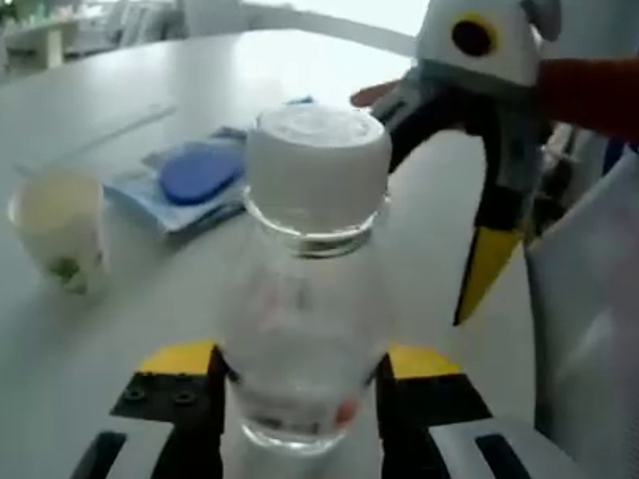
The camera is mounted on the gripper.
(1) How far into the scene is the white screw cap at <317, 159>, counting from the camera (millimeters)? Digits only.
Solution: 62
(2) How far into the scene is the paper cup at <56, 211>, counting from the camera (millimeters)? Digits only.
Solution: 197
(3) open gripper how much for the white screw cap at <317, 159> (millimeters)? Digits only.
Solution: 30
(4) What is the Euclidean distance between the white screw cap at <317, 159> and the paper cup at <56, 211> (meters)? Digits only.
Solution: 0.222
